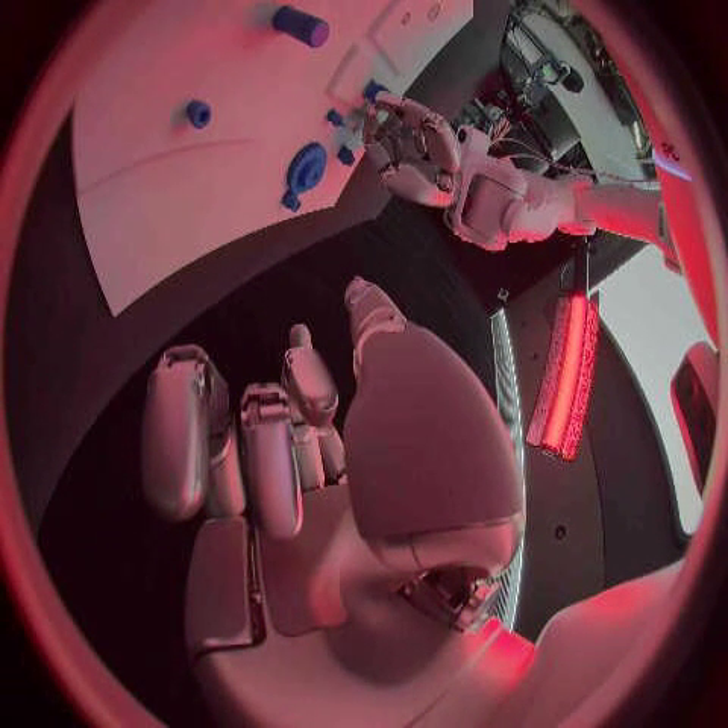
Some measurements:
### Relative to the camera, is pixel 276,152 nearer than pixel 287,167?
Yes.

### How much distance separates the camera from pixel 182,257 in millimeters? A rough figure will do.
153

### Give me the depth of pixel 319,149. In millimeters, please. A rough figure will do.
193

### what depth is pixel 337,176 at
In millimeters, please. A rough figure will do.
296

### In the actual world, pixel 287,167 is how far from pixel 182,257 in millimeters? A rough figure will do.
141

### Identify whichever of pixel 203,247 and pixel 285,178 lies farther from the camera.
pixel 285,178

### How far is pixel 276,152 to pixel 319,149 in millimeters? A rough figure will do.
59

